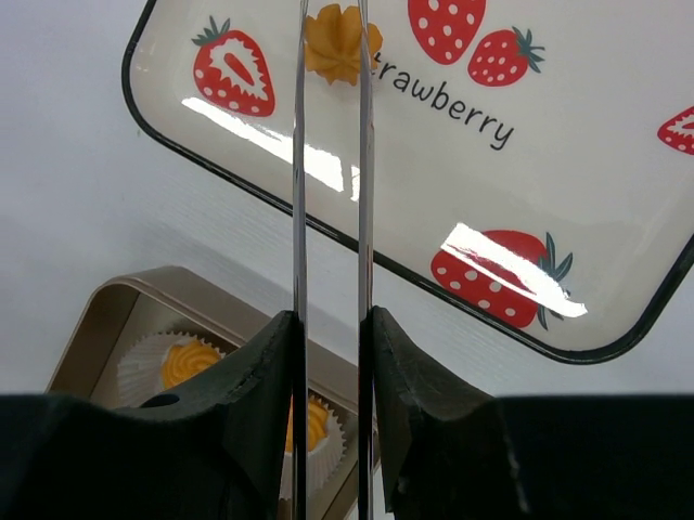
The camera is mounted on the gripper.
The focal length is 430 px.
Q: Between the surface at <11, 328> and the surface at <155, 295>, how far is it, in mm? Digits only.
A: 157
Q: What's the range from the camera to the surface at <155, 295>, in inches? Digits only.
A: 9.0
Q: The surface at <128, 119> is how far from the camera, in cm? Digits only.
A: 27.7
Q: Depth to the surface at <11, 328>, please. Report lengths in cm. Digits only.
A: 30.0
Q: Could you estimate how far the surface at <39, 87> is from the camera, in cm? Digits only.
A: 28.0
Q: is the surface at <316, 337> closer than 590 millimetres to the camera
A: Yes.
